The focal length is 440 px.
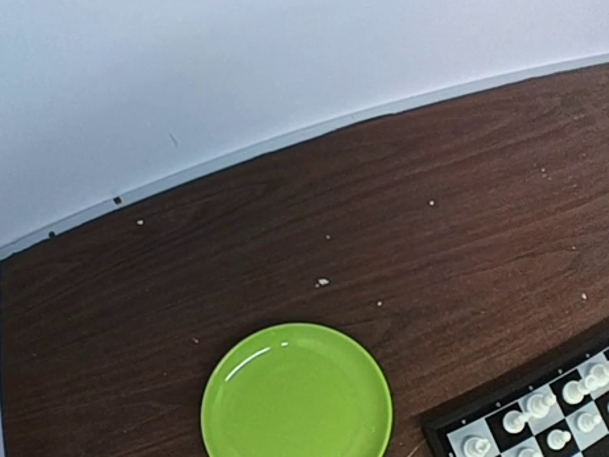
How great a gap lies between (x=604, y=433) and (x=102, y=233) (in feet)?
1.756

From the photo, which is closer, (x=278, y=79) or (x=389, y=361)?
(x=389, y=361)

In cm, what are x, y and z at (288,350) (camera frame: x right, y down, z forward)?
(-1.3, 10.1, 36.0)

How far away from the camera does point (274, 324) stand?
38.7 centimetres

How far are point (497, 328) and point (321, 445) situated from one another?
0.182 metres

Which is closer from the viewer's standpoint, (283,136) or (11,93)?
(11,93)

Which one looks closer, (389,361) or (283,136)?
(389,361)

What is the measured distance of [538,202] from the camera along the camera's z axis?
1.392ft

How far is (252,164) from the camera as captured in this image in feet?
1.622

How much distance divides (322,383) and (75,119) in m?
0.357

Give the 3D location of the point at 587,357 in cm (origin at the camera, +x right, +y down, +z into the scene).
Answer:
(24.4, 10.7, 31.8)

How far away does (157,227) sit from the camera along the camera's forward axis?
0.462 metres

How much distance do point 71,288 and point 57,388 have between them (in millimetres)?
111

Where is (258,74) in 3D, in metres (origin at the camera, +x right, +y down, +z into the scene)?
(-0.048, -0.163, 0.451)

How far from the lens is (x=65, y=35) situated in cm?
34.3

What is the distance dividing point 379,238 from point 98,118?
315mm

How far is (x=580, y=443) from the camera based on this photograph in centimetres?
27.8

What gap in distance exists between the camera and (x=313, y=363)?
0.353 meters

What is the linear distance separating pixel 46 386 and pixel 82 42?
0.334 metres

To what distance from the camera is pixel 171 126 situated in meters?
0.466

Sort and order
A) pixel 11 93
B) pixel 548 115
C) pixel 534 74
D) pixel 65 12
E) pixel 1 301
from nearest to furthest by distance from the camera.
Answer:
pixel 65 12
pixel 11 93
pixel 1 301
pixel 548 115
pixel 534 74

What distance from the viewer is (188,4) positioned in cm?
36.5

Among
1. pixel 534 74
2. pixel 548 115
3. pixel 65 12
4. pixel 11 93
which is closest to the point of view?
pixel 65 12
